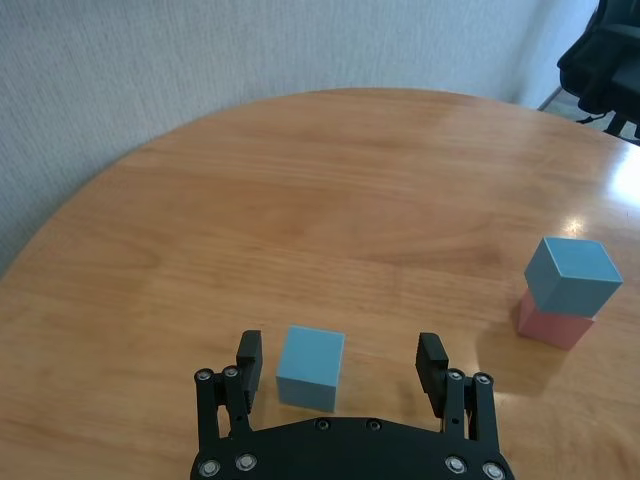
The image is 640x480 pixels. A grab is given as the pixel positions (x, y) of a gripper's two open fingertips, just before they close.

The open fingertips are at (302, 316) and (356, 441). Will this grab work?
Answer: Yes

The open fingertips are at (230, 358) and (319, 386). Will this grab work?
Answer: No

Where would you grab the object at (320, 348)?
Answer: [[265, 367], [360, 385]]

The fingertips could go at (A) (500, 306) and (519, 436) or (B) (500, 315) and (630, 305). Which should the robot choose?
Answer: B

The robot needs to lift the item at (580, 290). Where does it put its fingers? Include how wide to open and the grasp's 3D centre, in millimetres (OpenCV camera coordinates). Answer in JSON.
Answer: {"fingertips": [[521, 245], [596, 360]], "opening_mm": 82, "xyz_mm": [137, 30, 223]}

